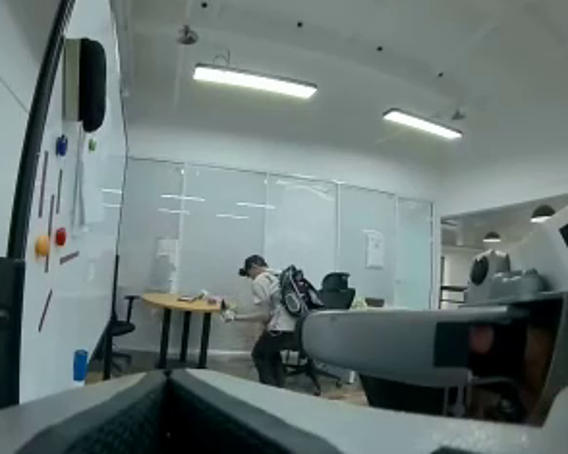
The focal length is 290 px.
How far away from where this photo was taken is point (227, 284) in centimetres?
357.8

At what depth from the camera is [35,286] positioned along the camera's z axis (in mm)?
251

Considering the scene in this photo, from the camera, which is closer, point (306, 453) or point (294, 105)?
point (306, 453)

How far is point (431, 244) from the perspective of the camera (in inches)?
199.52

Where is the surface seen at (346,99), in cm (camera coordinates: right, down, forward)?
(99.1, -182.7, 434.3)

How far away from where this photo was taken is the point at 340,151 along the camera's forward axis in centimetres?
455.4

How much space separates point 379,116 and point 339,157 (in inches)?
40.45

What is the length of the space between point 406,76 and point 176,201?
3.672m

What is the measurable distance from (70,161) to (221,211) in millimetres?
3353

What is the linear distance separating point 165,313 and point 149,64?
3.142 metres

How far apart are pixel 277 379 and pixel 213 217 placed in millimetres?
2028

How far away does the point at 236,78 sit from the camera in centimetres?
268.3

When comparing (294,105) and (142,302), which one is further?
(294,105)

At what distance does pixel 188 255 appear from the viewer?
11.233ft

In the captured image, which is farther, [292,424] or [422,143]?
[422,143]

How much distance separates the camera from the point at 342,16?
3168 mm

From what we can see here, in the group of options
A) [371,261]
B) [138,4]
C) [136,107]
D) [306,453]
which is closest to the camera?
[306,453]

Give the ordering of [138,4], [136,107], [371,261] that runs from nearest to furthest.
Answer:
1. [138,4]
2. [136,107]
3. [371,261]

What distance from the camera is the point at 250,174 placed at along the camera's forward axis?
390.2cm

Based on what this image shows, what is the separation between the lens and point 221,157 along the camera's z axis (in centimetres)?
376.2

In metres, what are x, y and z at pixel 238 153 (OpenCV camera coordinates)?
(-0.568, -0.985, 3.870)

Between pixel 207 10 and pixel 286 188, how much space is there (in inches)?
95.32

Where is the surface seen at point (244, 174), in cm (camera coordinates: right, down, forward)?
(-49.8, -69.1, 386.9)
